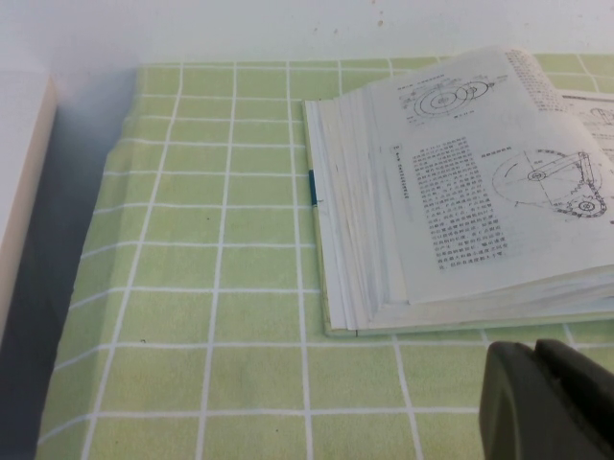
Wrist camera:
- depth to the spot at pixel (x=226, y=287): 14 in
- depth at the spot at pixel (x=104, y=178): 17 in
- the spot at pixel (x=317, y=319) range from camera: 13 in
- the spot at pixel (x=381, y=233) or the spot at pixel (x=388, y=16) in front: the spot at pixel (x=381, y=233)
- farther from camera (the spot at pixel (x=468, y=43) vs the spot at pixel (x=70, y=436)): the spot at pixel (x=468, y=43)
